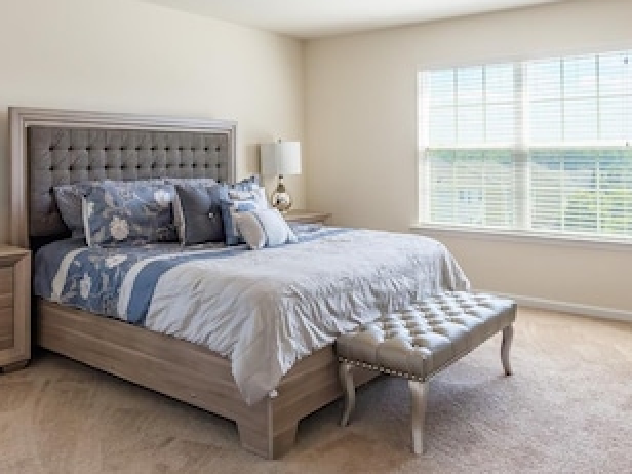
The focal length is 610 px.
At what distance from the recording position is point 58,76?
13.3 ft

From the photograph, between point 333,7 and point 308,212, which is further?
point 308,212

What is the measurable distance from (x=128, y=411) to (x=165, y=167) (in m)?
2.13

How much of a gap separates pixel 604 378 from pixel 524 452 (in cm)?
111

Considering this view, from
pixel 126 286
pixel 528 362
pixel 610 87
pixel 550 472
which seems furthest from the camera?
pixel 610 87

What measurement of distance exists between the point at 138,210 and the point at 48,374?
109 cm

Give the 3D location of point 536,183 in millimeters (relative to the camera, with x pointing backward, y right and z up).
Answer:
(-4971, 1775, 454)

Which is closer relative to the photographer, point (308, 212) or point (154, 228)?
point (154, 228)

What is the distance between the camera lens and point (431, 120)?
544 cm

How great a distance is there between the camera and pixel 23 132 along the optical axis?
3759 mm

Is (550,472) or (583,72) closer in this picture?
(550,472)

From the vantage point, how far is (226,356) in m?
2.72

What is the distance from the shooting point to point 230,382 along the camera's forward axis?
2.72 m

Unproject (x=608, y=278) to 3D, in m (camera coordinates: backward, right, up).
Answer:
(-4.72, 2.18, -0.28)

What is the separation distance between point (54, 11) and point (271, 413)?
3.12 metres

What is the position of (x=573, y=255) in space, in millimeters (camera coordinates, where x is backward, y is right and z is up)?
(-4844, 1987, -117)

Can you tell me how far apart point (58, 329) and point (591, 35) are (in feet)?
14.0

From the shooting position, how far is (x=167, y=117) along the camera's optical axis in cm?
466

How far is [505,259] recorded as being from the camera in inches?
203

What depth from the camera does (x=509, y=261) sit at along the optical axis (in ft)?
16.9

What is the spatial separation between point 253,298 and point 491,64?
11.1ft

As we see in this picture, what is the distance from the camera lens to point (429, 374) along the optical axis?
268 centimetres

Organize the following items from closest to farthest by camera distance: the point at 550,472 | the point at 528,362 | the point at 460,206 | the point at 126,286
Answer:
1. the point at 550,472
2. the point at 126,286
3. the point at 528,362
4. the point at 460,206
